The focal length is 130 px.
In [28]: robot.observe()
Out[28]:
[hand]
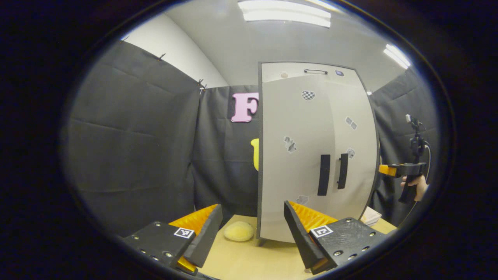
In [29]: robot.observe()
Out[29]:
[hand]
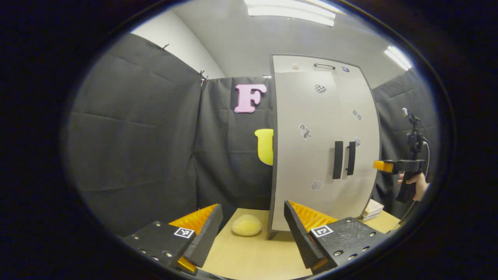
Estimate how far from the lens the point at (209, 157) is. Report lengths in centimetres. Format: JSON {"estimate_cm": 93.2}
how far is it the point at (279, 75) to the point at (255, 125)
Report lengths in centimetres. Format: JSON {"estimate_cm": 48.7}
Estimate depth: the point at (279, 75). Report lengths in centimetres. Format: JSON {"estimate_cm": 41.4}
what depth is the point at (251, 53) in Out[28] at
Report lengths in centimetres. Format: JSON {"estimate_cm": 155.0}
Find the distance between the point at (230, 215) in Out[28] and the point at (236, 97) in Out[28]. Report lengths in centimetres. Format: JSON {"estimate_cm": 119.4}
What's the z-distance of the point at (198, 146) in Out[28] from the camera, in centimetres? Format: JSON {"estimate_cm": 100.1}
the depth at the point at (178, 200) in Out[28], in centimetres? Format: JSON {"estimate_cm": 76.0}
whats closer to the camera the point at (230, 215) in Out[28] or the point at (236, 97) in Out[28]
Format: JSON {"estimate": "point at (230, 215) in Out[28]"}
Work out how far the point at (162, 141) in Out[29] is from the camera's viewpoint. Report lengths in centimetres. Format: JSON {"estimate_cm": 66.1}
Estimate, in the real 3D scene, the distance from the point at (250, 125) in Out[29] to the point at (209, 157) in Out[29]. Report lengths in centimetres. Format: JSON {"estimate_cm": 42.3}
